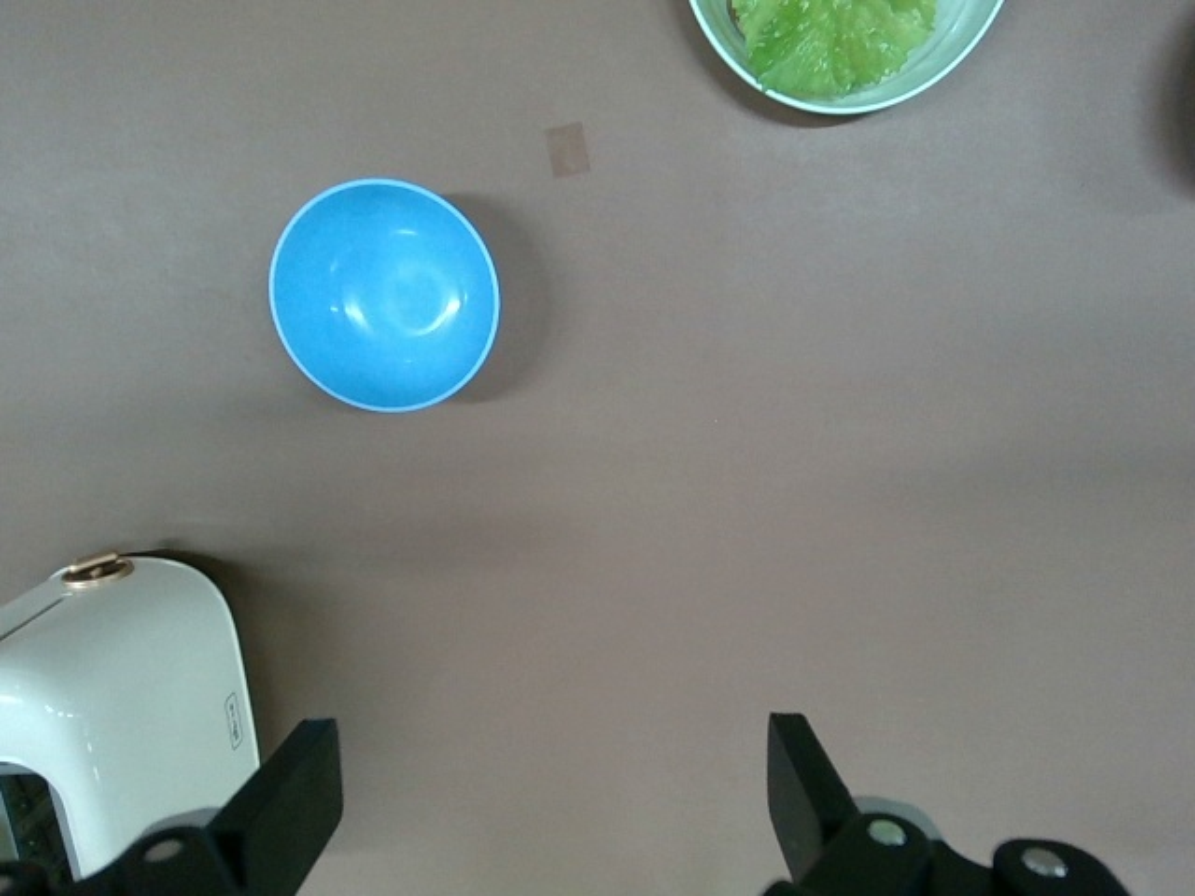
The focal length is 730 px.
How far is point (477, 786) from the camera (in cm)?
57.7
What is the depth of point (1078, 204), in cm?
46.7
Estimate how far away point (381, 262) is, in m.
0.467
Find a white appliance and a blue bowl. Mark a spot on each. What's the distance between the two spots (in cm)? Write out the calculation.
White appliance: pixel (126, 710), depth ~ 41.1 cm
Blue bowl: pixel (383, 279), depth ~ 47.0 cm
Gap in the image plane ~ 29.2 cm
Depth gap = 47.0 - 41.1 = 5.9 cm
Straight-line distance = sqrt(gap in the image plane**2 + depth gap**2) = sqrt(29.2**2 + 5.9**2) = 29.8 cm
